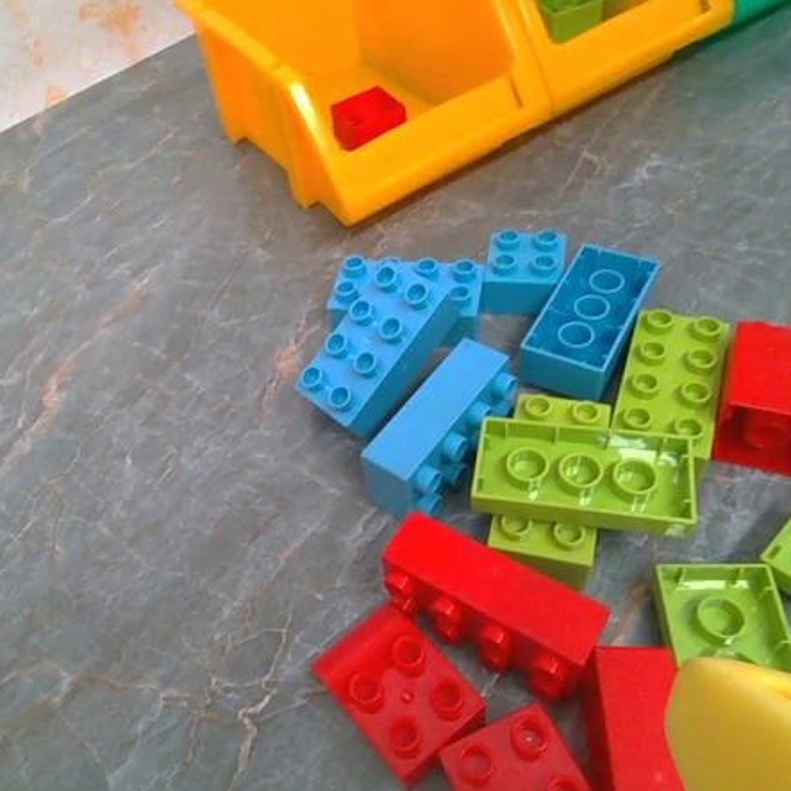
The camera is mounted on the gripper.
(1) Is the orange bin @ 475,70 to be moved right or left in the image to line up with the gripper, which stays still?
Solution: left
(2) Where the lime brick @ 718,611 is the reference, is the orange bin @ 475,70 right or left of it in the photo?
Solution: left
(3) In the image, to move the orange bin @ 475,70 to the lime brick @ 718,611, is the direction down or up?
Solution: down
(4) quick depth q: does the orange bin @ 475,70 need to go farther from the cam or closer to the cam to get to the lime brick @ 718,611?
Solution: closer
